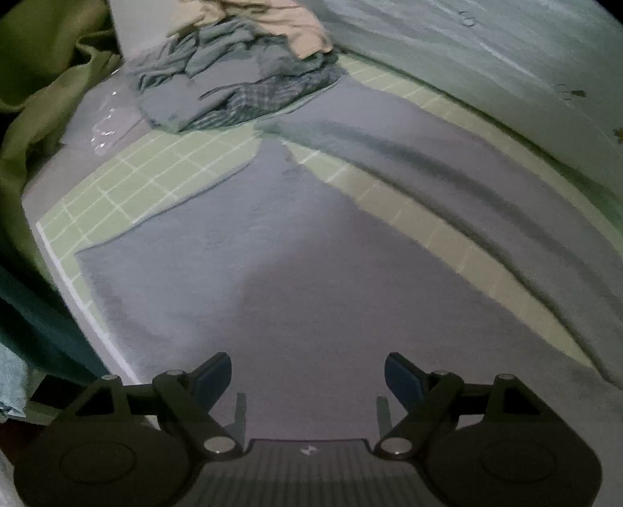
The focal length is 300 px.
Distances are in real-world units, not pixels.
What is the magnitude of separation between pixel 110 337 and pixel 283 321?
13.9cm

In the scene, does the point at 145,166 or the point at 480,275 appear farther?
the point at 145,166

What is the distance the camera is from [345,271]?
0.237 meters

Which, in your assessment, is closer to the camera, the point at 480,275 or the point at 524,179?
the point at 480,275

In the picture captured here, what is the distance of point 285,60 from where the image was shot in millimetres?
383

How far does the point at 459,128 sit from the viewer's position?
0.412 m

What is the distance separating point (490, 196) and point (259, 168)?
267 millimetres

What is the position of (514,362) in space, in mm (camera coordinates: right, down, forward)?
(170, 85, 195)

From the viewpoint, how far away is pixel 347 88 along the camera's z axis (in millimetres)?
446

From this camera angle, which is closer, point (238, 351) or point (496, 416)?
point (496, 416)

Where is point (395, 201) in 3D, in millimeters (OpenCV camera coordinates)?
(84, -53, 290)

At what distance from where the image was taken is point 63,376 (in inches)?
17.38

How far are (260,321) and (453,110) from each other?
49.4cm

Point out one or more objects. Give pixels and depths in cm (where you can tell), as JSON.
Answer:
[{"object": "green checked bed sheet", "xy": [147, 175], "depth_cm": 29.4}, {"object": "pale curtain", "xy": [488, 47]}, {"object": "olive drape", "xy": [35, 75]}]

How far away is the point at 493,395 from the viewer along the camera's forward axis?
0.071m

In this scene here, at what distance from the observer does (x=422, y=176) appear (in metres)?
0.320

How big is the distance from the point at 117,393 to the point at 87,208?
0.291m

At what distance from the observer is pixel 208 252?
0.238 metres
